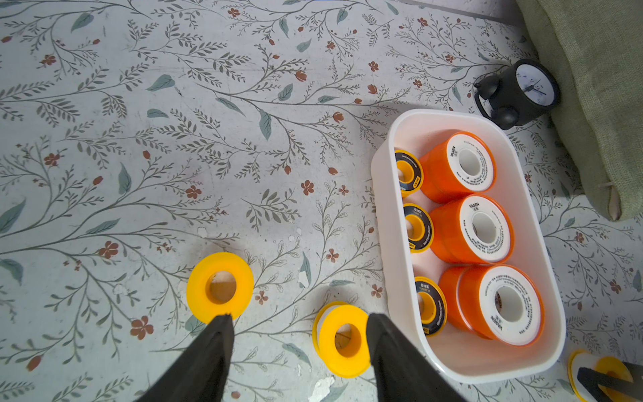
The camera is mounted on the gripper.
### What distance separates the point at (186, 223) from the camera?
about 23.5 cm

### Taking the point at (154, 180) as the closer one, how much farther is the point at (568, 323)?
about 4.7 cm

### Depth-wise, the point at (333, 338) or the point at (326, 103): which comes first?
the point at (333, 338)

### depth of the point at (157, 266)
about 22.0 cm

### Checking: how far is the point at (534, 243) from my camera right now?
about 24.1 cm

